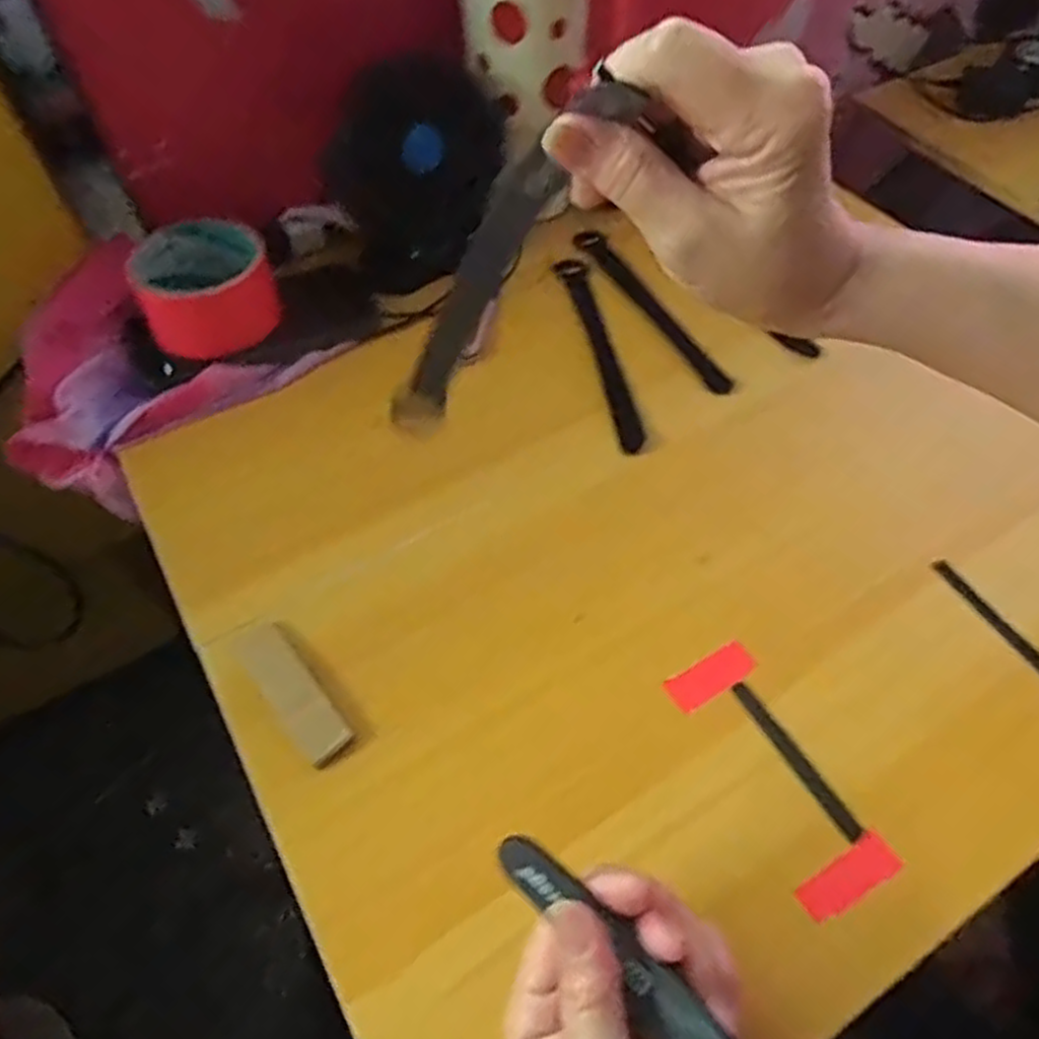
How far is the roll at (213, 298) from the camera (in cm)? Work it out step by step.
Edges: (132, 289), (278, 289)
Physical size: about 9.9 cm
Size in the image = 278 - 132 = 146 px
Focal length: about 740 px
Depth = focal length * physical size / size in the image = 740 * 9.9 / 146 = 50.2 cm
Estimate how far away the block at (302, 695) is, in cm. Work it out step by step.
Edges: (250, 626), (338, 757)
Physical size: about 7.9 cm
Size in the image = sqrt((338 - 250)^2 + (757 - 626)^2) = 158 px
Depth = focal length * physical size / size in the image = 740 * 7.9 / 158 = 37.0 cm
